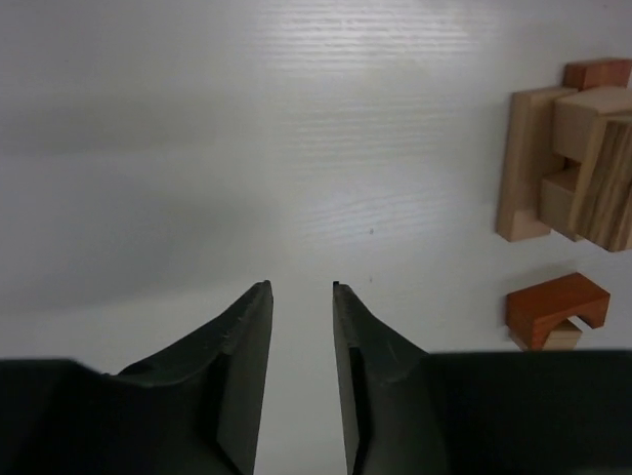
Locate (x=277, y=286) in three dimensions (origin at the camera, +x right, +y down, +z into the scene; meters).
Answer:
(-0.024, 0.030, 0.245)

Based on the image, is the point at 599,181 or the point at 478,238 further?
the point at 478,238

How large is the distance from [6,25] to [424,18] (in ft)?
0.598

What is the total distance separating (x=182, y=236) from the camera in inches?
8.60

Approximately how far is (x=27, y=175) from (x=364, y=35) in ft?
0.570

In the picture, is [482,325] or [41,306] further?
[482,325]

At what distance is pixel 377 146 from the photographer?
219 mm

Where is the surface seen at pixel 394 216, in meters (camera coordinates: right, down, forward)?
(0.047, -0.012, 0.241)

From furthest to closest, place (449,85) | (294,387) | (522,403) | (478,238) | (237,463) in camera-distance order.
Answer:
(294,387) → (478,238) → (449,85) → (237,463) → (522,403)

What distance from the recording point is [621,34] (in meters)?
0.219

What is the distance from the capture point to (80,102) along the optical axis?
0.591ft

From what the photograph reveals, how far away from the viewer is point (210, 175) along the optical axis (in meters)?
0.207

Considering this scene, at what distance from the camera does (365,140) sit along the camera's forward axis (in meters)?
0.216

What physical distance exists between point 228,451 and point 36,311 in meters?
0.196

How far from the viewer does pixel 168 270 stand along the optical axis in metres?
0.225

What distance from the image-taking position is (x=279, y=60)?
0.190 metres

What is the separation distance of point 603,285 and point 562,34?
7.80 inches

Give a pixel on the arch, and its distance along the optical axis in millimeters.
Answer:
[556,308], 269 millimeters
